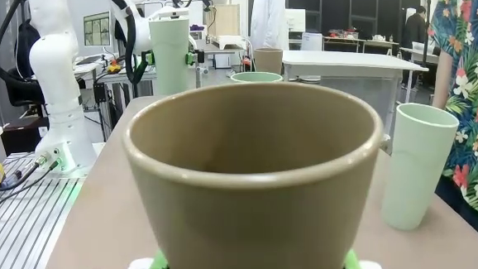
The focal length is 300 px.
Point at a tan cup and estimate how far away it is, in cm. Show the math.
Pixel: (267, 58)
Edges: (254, 59), (282, 61)
Apparent span = √((282 - 254)² + (61 - 59)²) = 28 px
True span ≈ 8.4 cm
Depth = focal length · true span / apparent span = 300 · 8.4 / 28 = 90.0 cm
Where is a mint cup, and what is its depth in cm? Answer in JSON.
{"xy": [425, 128], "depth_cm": 29.2}
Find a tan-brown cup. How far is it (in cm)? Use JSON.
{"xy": [207, 157], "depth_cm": 12.2}
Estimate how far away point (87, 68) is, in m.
2.21
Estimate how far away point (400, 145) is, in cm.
33.2
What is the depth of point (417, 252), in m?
0.32
